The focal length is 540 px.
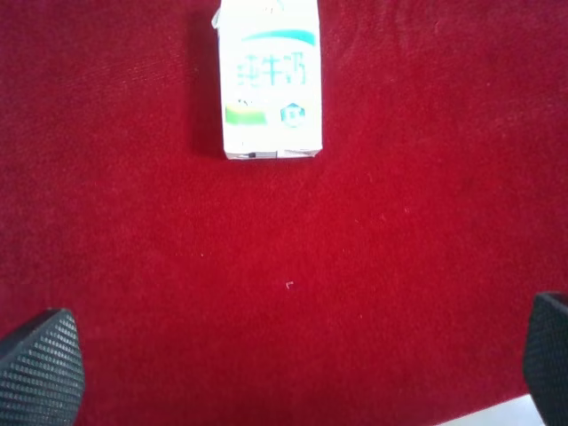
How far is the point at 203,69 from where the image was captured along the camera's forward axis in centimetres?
39.2

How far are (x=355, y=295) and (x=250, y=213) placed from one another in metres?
0.095

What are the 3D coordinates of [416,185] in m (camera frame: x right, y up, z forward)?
(0.094, 0.021, 0.393)

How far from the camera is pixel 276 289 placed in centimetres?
38.5

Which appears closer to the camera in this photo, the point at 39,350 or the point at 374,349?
the point at 39,350

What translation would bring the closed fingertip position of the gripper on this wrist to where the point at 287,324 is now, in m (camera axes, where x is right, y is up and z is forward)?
(-0.004, -0.050, 0.264)

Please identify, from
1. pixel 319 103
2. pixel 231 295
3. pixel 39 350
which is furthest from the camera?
pixel 231 295

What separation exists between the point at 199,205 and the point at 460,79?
21.1 centimetres

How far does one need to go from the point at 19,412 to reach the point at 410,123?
34.5 centimetres

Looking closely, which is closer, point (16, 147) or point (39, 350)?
point (39, 350)

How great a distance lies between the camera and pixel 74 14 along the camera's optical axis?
390mm

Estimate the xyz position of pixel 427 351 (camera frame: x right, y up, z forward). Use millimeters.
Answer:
(100, -97, 387)

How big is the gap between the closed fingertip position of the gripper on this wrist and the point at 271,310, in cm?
26.8

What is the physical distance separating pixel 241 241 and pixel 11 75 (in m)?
0.200

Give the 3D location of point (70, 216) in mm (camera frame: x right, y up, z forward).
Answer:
(-152, -1, 384)

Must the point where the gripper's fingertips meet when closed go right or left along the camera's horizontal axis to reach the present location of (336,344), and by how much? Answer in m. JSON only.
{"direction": "right", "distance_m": 0.032}

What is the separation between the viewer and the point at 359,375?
15.12 inches

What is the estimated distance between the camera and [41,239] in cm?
38.2

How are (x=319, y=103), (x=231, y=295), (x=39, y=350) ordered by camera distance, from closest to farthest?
(x=39, y=350) < (x=319, y=103) < (x=231, y=295)

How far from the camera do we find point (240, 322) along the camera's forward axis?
38.3 cm

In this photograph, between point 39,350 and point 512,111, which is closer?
point 39,350

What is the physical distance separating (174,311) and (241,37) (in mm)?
192

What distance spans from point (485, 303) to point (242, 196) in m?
0.190

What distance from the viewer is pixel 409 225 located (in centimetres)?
39.2

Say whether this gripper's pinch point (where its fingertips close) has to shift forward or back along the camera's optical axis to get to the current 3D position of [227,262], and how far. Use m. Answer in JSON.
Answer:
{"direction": "forward", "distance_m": 0.265}

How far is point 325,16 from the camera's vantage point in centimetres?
39.6

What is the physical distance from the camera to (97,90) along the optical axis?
0.388 meters
